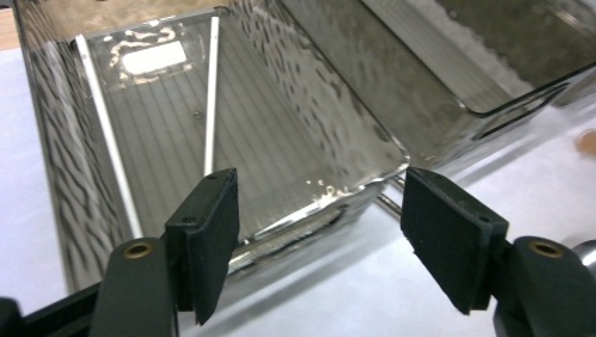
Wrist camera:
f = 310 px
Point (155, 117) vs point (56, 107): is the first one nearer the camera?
no
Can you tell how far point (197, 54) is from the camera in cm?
The camera's distance to point (197, 54) comes out to 27.6 cm.
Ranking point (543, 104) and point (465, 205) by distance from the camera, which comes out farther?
Out of point (543, 104) and point (465, 205), the one further from the camera is point (543, 104).
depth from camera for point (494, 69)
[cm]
From the lens, point (494, 69) is about 30.0 cm away.
